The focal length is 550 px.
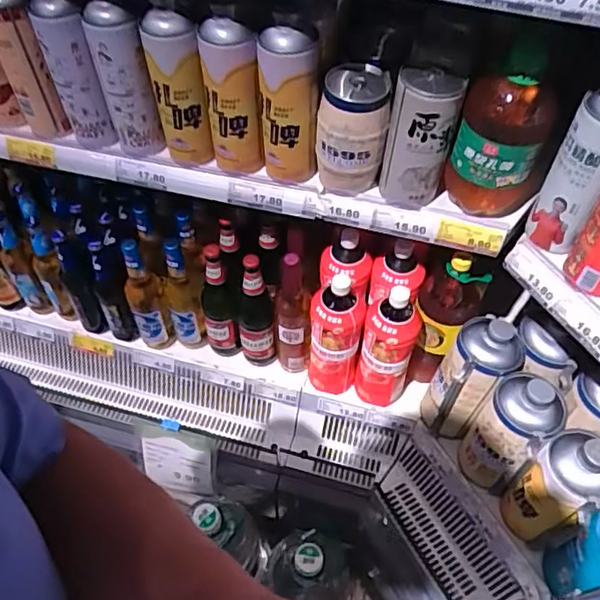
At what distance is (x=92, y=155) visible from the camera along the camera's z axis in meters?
0.911

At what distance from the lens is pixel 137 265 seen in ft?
3.193

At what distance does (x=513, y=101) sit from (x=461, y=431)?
22.20 inches

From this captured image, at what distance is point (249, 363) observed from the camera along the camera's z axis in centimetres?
112.9

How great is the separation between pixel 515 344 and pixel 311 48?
1.726 feet

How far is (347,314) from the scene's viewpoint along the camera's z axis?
0.890m

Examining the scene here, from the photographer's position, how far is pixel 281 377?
1.119 metres

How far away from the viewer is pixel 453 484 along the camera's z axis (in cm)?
97.8

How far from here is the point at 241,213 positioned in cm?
100.9

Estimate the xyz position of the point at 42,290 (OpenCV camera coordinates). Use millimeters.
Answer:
(-523, -19, 1125)

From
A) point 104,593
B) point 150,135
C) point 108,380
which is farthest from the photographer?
point 108,380

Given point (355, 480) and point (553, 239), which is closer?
point (553, 239)

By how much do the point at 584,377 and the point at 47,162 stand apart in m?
0.935

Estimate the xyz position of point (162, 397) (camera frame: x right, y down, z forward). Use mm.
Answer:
(-289, 205, 1166)

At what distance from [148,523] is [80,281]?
83.6 cm

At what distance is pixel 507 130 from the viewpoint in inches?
26.79

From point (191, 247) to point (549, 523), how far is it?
75.0cm

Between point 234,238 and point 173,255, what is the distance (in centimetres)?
11.6

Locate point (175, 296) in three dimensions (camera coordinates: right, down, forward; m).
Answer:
(-0.240, -0.008, 1.064)

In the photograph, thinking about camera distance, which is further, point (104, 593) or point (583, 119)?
point (583, 119)

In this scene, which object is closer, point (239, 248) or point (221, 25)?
point (221, 25)

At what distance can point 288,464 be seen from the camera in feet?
3.450

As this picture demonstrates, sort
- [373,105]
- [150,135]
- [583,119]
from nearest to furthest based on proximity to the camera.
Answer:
[583,119] < [373,105] < [150,135]
